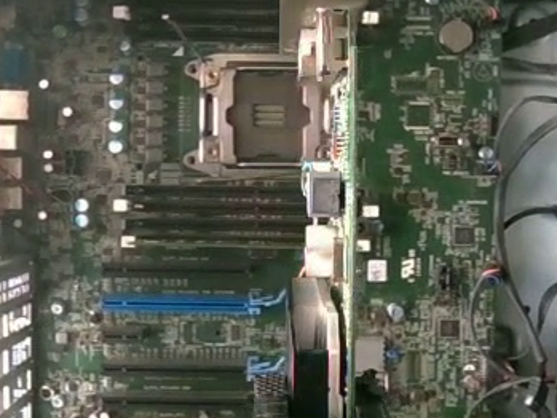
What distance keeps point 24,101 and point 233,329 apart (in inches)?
7.13

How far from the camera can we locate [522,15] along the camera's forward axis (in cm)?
39.6

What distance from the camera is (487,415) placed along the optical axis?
15.44 inches

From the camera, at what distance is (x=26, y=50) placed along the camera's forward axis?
384 mm

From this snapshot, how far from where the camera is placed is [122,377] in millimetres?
391

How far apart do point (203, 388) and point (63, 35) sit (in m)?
0.233

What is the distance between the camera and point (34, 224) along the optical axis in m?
0.386

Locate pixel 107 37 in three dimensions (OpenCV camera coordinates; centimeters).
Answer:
(-10.4, -10.5, 38.4)

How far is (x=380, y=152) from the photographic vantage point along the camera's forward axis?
38.5cm

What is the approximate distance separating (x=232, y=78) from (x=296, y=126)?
0.158 ft

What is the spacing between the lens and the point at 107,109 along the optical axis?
0.385 metres

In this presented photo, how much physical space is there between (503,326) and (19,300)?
0.295 meters

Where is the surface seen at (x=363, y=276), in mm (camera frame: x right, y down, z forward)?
(52, 42, 388)

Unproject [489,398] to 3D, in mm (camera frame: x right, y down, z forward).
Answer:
(132, 118, 390)

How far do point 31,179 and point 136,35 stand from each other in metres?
0.108

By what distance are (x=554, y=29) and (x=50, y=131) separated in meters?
0.322

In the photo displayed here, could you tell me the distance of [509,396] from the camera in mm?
389

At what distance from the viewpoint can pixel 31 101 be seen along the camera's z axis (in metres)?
0.369
